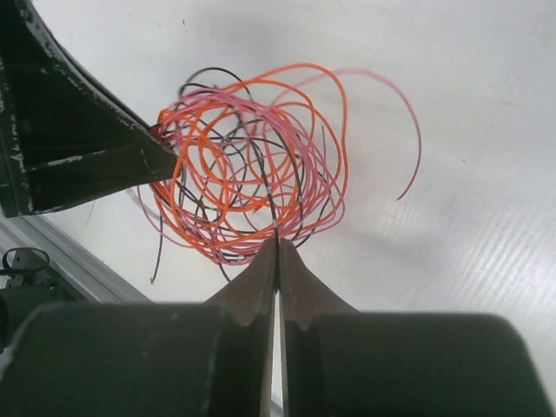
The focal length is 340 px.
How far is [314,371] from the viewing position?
0.117 feet

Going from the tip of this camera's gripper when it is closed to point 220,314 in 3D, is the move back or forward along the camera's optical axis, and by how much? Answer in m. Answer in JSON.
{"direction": "back", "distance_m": 0.117}

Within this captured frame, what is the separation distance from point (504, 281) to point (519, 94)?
125 millimetres

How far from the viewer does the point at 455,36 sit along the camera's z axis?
24.7cm

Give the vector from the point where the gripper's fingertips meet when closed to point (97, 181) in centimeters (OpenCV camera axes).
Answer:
(-9.0, -3.1, 1.4)

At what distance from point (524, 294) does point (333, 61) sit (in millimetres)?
221

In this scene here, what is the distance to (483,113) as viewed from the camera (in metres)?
0.235

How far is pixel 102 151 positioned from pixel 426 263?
0.707ft

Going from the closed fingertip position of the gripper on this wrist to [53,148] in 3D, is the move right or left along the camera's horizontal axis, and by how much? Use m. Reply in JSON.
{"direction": "left", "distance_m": 0.102}

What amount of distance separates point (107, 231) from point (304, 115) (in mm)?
256

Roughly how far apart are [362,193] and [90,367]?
248 mm

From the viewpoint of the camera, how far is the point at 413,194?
248 millimetres

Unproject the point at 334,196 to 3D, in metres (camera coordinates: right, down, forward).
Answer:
(0.039, -0.009, 0.271)

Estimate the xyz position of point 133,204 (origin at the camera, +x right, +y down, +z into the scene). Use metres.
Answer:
(-0.163, -0.004, 0.361)

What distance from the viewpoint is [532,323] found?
8.40 inches

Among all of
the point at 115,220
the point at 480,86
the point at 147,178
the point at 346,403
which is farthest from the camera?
the point at 115,220

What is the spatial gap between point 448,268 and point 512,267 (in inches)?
1.47

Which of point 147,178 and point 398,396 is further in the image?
point 147,178

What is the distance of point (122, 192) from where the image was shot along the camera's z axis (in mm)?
369

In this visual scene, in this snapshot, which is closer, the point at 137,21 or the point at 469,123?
the point at 469,123

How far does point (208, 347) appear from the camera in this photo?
3.0cm

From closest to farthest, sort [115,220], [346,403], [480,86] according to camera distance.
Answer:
[346,403]
[480,86]
[115,220]

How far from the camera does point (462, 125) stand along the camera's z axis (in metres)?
0.240

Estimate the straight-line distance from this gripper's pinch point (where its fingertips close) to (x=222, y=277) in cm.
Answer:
17.4

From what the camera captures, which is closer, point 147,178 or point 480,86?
point 147,178

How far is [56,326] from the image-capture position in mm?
31

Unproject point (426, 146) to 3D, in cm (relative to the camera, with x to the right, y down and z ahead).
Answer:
(10.3, -4.5, 24.8)
